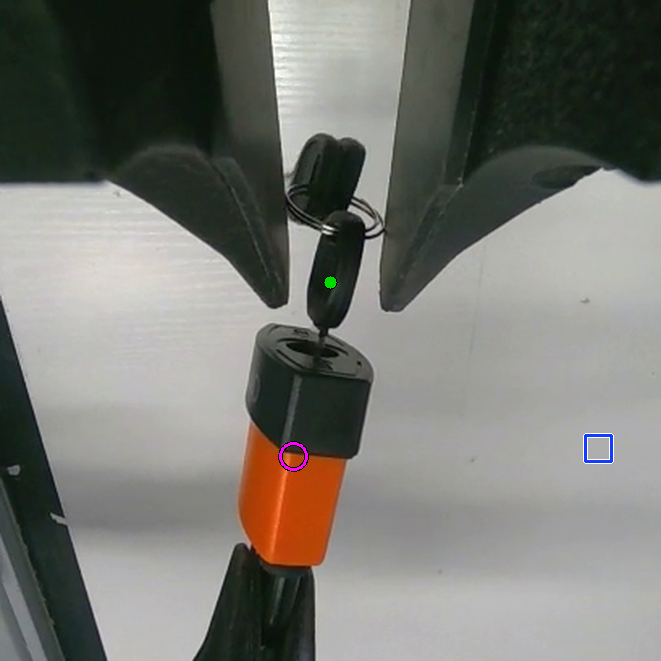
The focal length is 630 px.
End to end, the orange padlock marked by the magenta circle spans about two inches.
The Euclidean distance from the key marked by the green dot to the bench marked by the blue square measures eleven inches.
